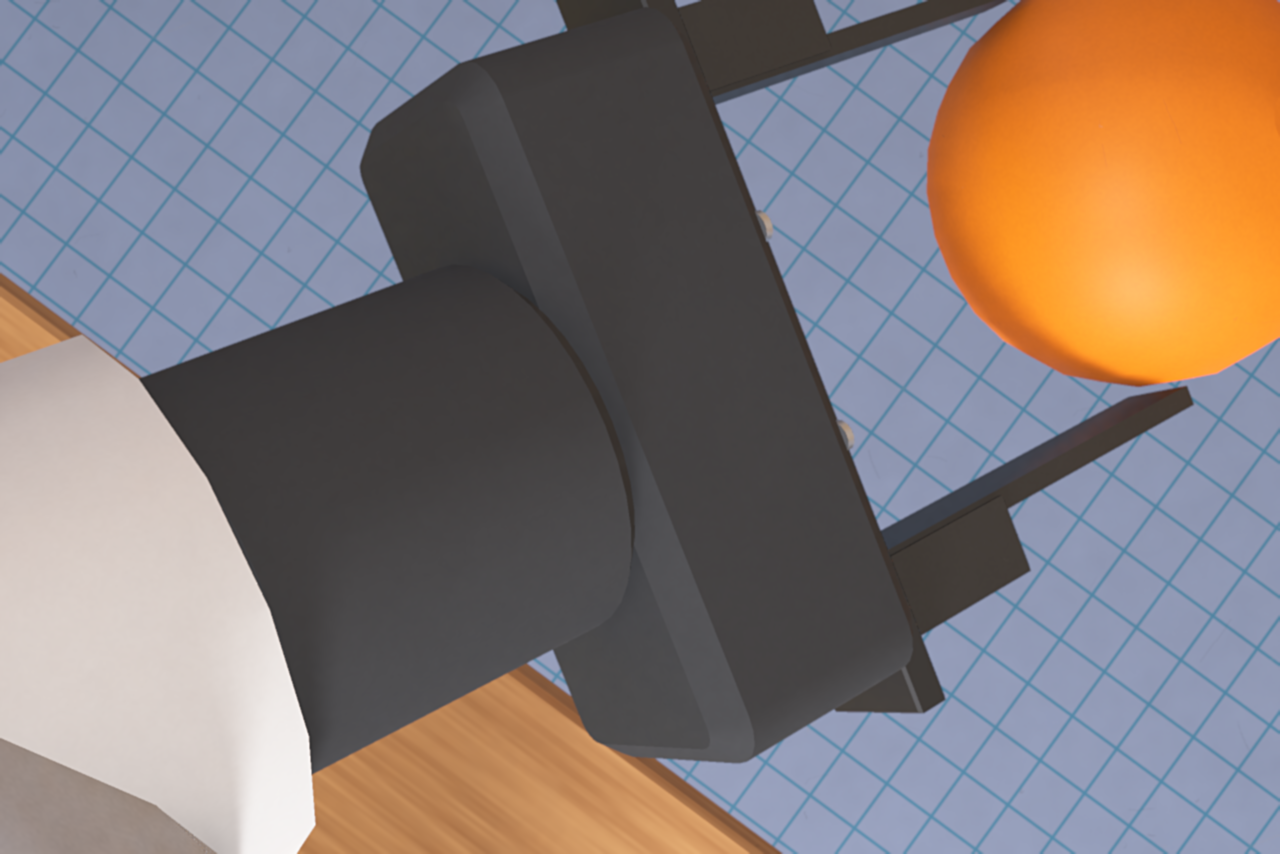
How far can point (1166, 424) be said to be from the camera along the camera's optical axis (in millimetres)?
1397

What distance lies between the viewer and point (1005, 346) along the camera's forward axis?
140.0cm

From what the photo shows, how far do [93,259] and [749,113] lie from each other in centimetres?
53.1

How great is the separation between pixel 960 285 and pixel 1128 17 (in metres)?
0.057

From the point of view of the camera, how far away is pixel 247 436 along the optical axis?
8.54 inches

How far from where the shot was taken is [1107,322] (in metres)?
0.304

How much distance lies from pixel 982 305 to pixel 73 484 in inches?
7.04

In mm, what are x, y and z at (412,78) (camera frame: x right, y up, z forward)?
(-180, 276, 1408)

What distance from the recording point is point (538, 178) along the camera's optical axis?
9.56 inches

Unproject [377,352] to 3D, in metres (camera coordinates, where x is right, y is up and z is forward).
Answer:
(-0.034, 0.010, 0.231)

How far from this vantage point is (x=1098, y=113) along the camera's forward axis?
29.3 cm

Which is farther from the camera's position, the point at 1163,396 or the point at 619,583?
the point at 1163,396

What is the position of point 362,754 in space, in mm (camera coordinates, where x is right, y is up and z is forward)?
(-73, -86, 466)

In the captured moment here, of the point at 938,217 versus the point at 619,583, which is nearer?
the point at 619,583

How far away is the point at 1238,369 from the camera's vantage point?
4.589 ft

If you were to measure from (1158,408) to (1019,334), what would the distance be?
28mm

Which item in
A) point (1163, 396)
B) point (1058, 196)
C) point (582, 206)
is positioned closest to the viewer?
point (582, 206)

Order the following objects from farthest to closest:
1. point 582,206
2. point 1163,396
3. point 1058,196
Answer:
point 1163,396, point 1058,196, point 582,206

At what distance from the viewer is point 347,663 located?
0.218 metres

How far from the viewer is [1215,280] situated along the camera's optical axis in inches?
11.68

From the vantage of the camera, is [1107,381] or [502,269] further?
[1107,381]

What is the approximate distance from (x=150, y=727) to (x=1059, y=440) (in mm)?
182

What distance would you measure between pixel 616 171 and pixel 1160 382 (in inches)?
4.92
